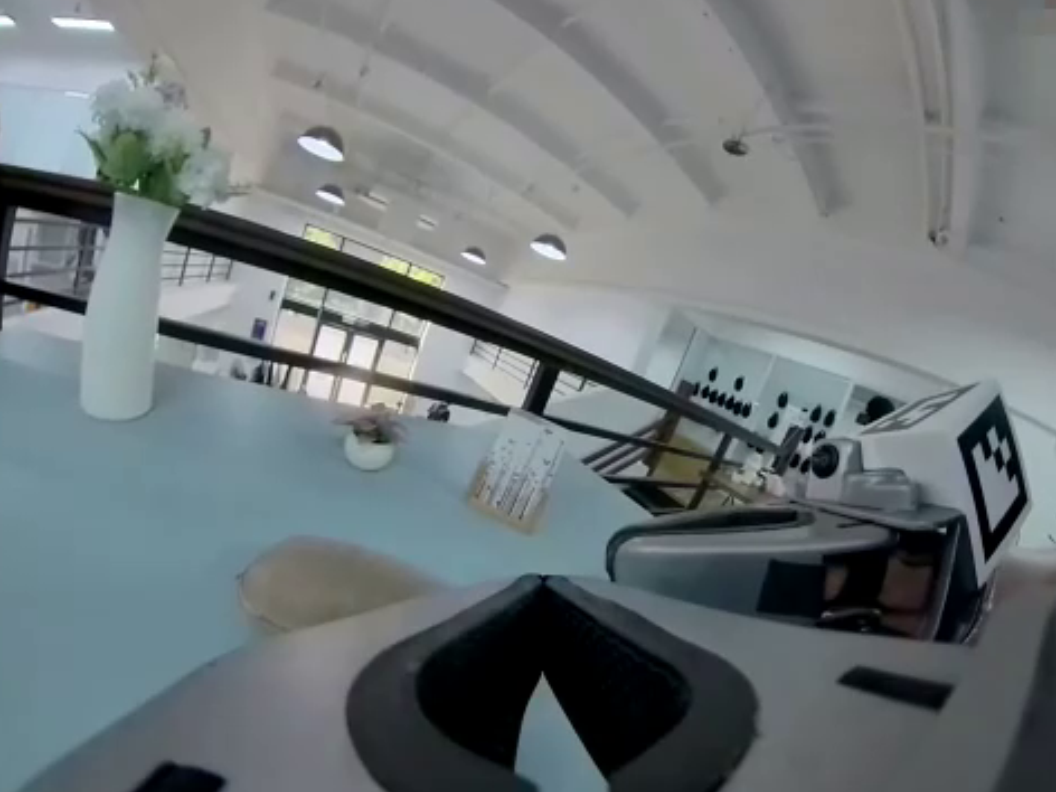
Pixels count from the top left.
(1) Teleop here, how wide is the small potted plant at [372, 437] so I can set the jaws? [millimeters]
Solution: 74 millimeters.
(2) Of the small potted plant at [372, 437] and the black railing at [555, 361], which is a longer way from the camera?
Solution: The black railing.
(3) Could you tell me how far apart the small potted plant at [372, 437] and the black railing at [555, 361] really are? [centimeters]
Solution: 60.1 centimeters.
